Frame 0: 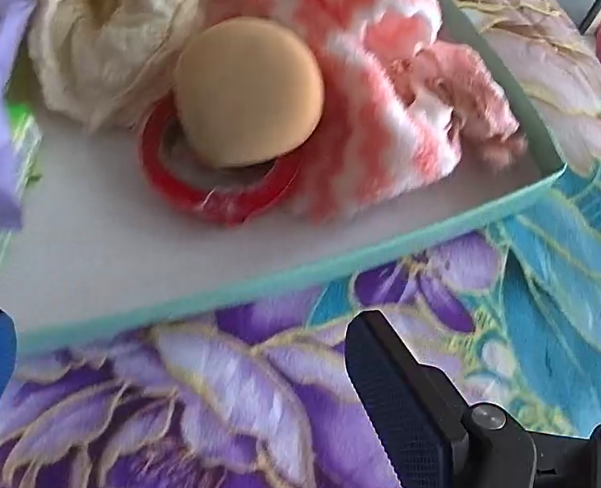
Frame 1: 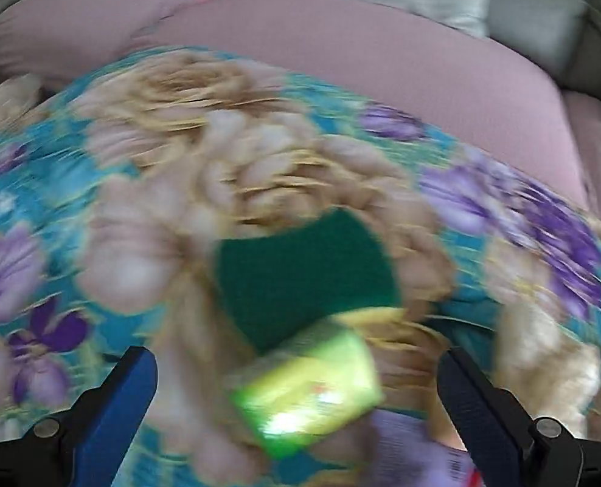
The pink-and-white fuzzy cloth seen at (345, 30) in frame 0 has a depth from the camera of sixteen centimetres.
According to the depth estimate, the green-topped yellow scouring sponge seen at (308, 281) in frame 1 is twenty centimetres from the camera.
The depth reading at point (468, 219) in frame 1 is twenty-nine centimetres.
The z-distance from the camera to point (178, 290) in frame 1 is twenty-two centimetres.
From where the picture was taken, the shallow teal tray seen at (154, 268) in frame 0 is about seventeen centimetres away.
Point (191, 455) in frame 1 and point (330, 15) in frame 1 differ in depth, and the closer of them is point (191, 455) in frame 1.
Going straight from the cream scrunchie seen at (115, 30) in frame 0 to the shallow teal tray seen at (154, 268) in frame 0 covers nine centimetres.
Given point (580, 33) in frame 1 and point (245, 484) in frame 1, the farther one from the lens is point (580, 33) in frame 1.
